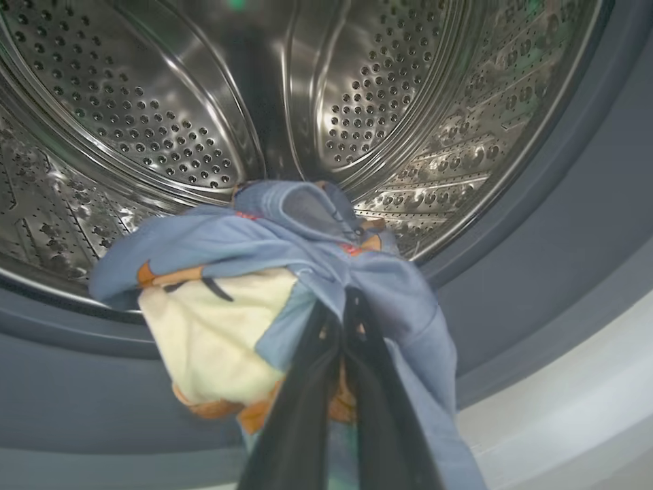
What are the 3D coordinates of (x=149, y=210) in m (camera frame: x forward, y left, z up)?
(0.424, 0.217, 0.043)

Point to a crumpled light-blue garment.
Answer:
(242,252)

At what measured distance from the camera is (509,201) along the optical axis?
0.539 ft

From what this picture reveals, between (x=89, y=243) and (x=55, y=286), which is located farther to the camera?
(x=89, y=243)

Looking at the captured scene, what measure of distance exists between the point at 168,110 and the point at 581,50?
15.64 inches

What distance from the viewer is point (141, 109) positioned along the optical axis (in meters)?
0.389

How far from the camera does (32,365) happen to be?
0.139 metres

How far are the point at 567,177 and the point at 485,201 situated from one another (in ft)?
0.155

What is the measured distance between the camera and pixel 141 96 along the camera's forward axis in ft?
1.245

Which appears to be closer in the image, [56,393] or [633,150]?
[633,150]

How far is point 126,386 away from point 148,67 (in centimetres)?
34.2

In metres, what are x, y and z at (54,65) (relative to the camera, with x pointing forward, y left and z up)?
(0.350, 0.285, 0.188)

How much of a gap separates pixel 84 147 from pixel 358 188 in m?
0.333

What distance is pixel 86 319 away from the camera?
0.174 m

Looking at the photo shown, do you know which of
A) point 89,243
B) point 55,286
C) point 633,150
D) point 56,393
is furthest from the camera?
point 89,243

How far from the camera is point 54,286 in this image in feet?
0.574

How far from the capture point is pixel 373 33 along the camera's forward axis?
373 mm

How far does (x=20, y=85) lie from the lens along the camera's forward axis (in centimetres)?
34.8
